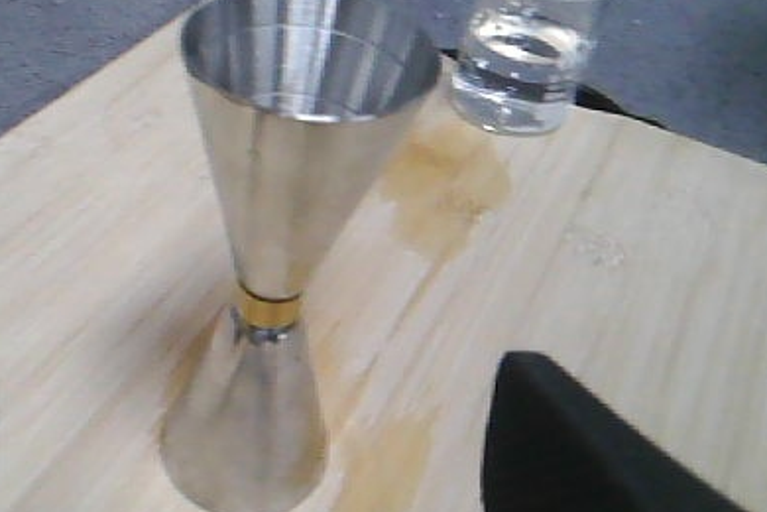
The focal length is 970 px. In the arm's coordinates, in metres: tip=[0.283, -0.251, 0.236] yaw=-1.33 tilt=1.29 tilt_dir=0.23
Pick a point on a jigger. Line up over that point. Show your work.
Jigger: pixel (284, 239)
Spot straight below the gripper: below the image
Error right in the image ≈ 0.010 m
Error up in the image ≈ 0.060 m
Image right, in the arm's axes = (cos(yaw), sin(yaw)) = (cos(-1.33), sin(-1.33)) = (0.238, -0.971)
Image up, in the arm's axes = (-sin(yaw), cos(yaw)) = (0.971, 0.238)
Move = error right × image right + error up × image up = 0.010 × (0.238, -0.971) + 0.060 × (0.971, 0.238) = (0.061, 0.005) m
Goal = tip + move = (0.283, -0.251) + (0.061, 0.005) = (0.344, -0.246) m
Distance to move = √(0.061² + 0.005²) = 0.061 m
Lined up before moving (within 0.02 m)? 0.061 ≥ 0.02, so no
